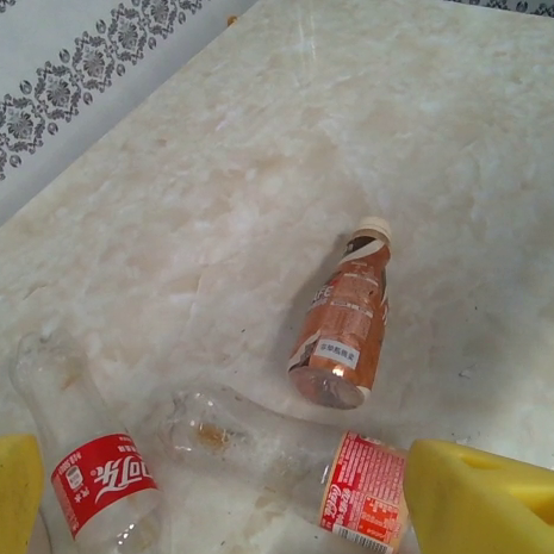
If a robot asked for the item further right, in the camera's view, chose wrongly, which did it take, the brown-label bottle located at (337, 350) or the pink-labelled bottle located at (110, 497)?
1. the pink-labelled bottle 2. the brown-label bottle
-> 1
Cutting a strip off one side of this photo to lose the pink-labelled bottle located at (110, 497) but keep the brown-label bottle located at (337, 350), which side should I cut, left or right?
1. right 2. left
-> 2
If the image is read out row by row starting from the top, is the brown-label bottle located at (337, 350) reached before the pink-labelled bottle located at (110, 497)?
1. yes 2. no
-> 1
